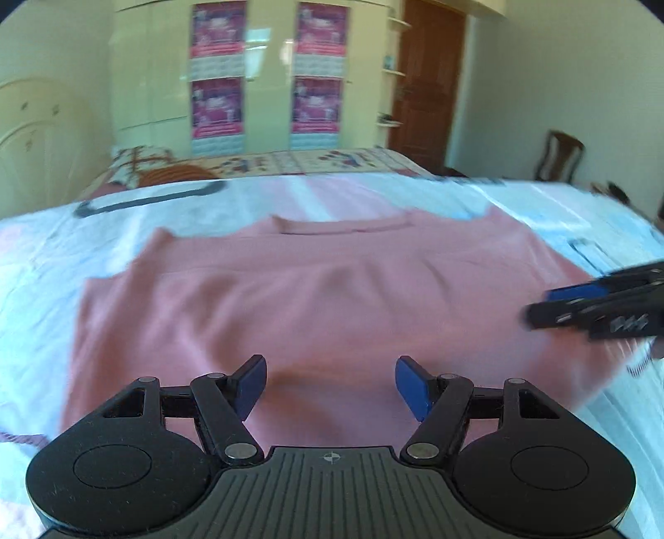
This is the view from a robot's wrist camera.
What's the camera depth reading for the surface at (391,187)?
Answer:
1.5 feet
What's the camera depth reading for the surface at (460,227)?
Answer:
1.2 feet
What's the camera depth reading for the surface at (556,176)?
Answer:
6.7 feet
What's the camera depth reading for the surface at (527,81)?
Answer:
6.6 feet
What's the camera depth reading for the surface at (150,138)?
Answer:
6.0 feet
What's the camera depth reading for the surface at (225,75)?
Answer:
5.8 feet
What distance separates the surface at (557,202) from the camera?
Answer:
1.8 feet
